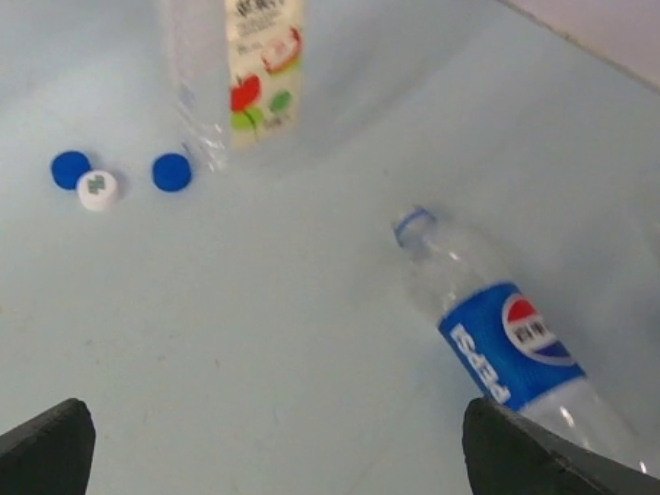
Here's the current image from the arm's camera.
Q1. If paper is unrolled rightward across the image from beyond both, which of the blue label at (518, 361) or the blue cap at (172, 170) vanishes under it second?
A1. the blue label

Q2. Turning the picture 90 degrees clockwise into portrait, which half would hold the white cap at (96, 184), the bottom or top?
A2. top

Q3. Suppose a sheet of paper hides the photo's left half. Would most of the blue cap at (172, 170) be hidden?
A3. yes

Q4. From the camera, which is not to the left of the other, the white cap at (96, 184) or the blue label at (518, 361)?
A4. the blue label

